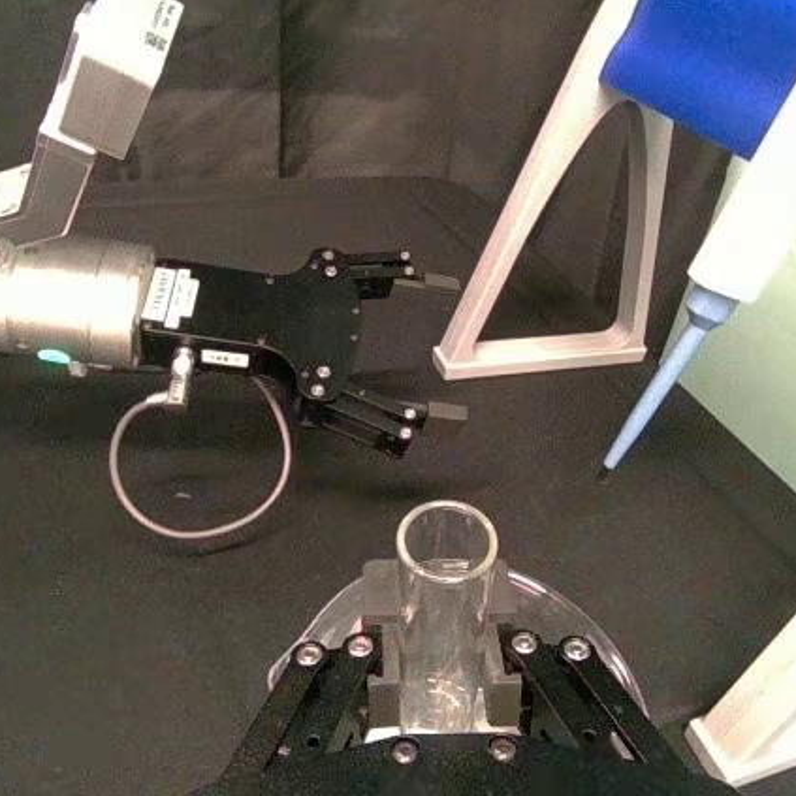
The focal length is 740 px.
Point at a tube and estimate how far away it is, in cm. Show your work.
Pixel: (445, 537)
Edge pixels: (399, 617), (484, 617)
Span in pixels = 484 - 399 = 85 px
Real span: about 1.6 cm
Distance = focal length * real span / span in pixels = 740 * 1.6 / 85 = 13.9 cm
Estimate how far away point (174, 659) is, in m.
0.32
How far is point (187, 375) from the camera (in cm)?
32.1
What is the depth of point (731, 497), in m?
0.45
